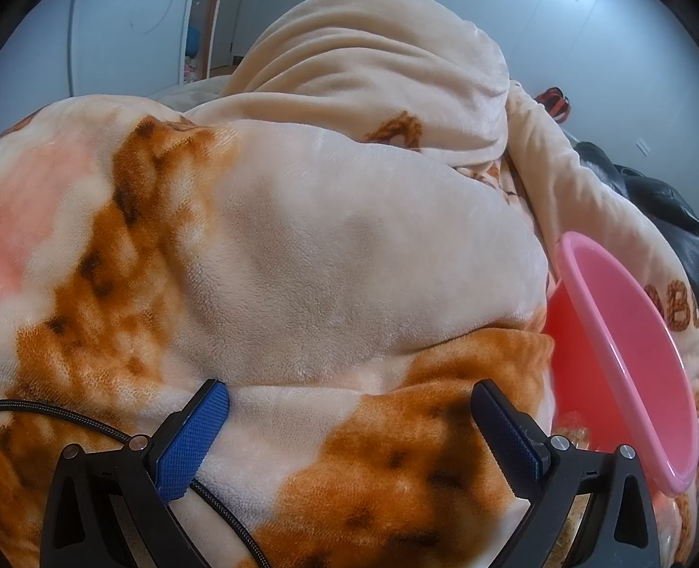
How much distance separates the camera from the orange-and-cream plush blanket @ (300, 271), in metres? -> Roughly 0.095 metres.
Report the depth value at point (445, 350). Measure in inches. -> Roughly 4.5 inches.
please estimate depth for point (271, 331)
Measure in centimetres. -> Roughly 9.5 centimetres.
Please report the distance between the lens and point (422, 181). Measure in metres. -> Roughly 0.116 metres.
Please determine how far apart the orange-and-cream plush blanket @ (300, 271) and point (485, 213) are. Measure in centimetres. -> Roughly 9.5 centimetres.
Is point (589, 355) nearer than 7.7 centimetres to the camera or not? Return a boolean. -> False
